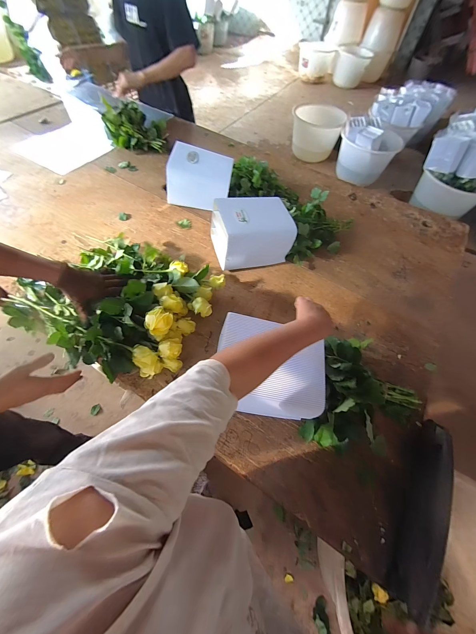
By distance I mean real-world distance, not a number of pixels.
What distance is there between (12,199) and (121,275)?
64.1 cm

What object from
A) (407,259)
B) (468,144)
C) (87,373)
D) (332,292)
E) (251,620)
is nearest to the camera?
(251,620)

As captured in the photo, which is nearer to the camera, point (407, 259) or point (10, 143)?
point (407, 259)

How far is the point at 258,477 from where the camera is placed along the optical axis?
49.6 centimetres

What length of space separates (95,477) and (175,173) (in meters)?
0.902

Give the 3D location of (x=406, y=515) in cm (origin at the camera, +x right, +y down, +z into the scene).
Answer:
(31.5, 37.2, 46.3)

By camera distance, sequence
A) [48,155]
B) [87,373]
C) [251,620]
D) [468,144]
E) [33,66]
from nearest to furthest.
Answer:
1. [251,620]
2. [48,155]
3. [87,373]
4. [33,66]
5. [468,144]

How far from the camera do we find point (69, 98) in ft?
3.665

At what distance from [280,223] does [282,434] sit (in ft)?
1.821

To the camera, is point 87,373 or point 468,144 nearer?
point 87,373

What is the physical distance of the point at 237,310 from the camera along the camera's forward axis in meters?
0.704

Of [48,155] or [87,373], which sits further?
[87,373]

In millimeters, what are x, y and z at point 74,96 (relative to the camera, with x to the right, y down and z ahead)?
(-732, -984, 1106)

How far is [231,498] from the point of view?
1.106 m

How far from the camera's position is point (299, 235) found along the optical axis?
0.782 m

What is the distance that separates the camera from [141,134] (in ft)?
3.473

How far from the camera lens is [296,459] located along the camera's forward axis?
513 mm

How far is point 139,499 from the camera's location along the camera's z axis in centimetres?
14.9

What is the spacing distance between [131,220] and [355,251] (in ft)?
2.619

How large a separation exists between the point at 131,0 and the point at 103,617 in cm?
175.0

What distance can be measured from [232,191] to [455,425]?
174.1cm

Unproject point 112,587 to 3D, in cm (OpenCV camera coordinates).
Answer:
(-6.0, 12.9, 11.8)

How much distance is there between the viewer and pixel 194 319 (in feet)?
2.235
